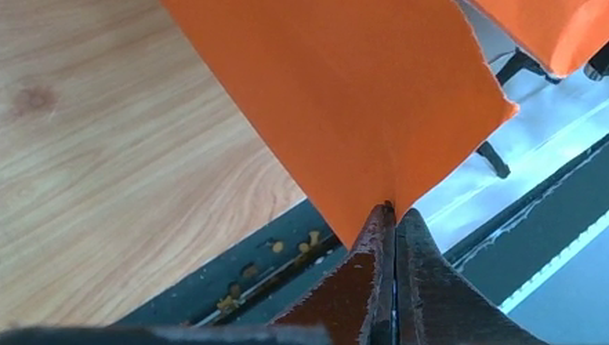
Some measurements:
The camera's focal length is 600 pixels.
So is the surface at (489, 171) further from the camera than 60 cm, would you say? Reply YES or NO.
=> NO
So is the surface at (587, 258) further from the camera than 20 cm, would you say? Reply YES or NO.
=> YES
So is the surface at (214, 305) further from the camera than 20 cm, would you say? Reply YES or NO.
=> YES
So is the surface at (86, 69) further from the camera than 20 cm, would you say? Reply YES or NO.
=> YES
